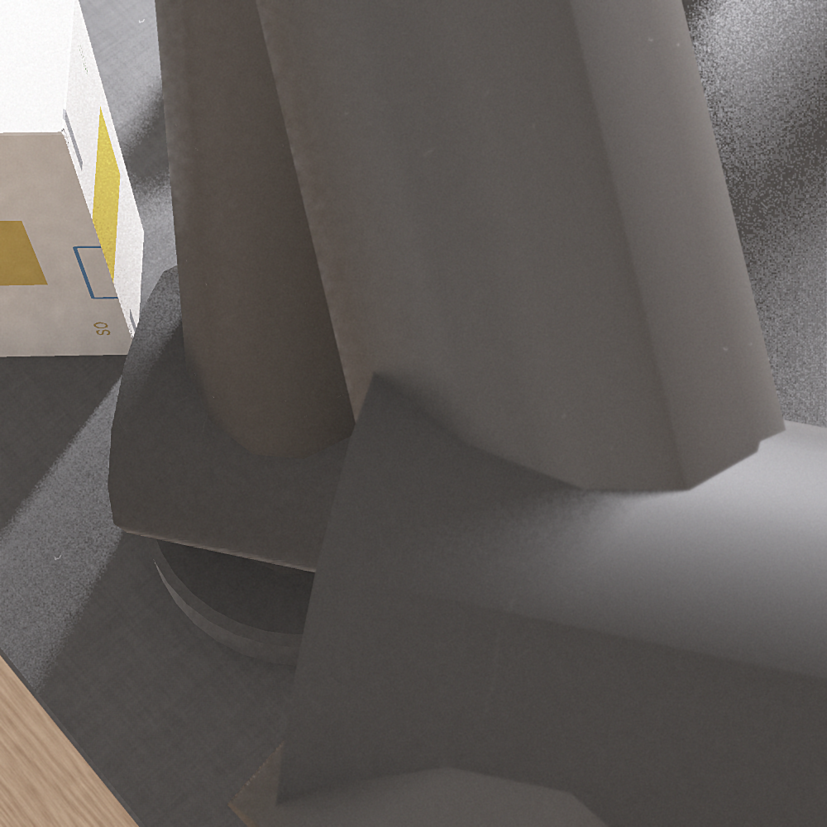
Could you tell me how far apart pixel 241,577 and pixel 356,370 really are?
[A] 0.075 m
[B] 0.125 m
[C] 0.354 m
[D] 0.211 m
[C] 0.354 m
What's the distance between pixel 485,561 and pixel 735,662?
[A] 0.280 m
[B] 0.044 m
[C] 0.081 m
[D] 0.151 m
[B] 0.044 m
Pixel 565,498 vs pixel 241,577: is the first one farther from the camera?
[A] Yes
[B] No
[B] No
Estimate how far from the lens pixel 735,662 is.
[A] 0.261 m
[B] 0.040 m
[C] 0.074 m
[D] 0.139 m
[A] 0.261 m
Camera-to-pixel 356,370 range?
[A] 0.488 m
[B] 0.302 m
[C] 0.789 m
[B] 0.302 m
